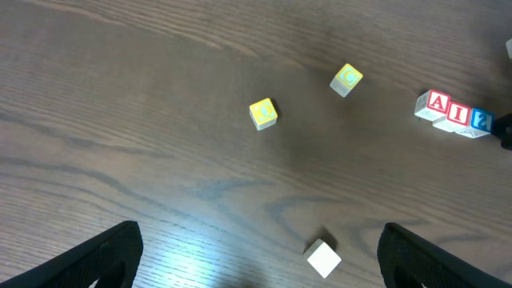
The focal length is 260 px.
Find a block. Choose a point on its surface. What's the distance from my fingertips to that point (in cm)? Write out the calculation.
Where the fingertips would meet: pixel (255, 236), depth ~ 9.5 cm
Block: pixel (349, 76), depth ~ 36.2 cm
Ahead = object depth - fingertip depth = 36.2 - 9.5 = 26.7 cm
Right of the fingertips ~ 12.8 cm
Down from the fingertips ~ -12.8 cm
Straight-line distance = sqrt(ahead**2 + right**2 + down**2) = sqrt(26.7**2 + 12.8**2 + (-12.8)**2) = 32.3 cm
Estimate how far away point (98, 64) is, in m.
0.392
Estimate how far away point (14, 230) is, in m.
0.338
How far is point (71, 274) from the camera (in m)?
0.062
